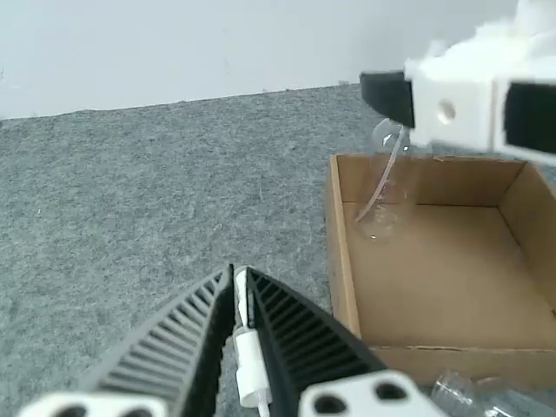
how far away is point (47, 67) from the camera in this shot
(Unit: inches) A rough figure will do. ~19 inches
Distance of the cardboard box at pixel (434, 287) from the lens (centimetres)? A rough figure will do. ~30 centimetres
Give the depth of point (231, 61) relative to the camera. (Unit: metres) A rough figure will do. ~0.51 metres
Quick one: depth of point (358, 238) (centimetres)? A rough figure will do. ~34 centimetres
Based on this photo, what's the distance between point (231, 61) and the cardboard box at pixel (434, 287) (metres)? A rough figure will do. ~0.38 metres
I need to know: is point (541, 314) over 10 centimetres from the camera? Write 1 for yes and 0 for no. 1
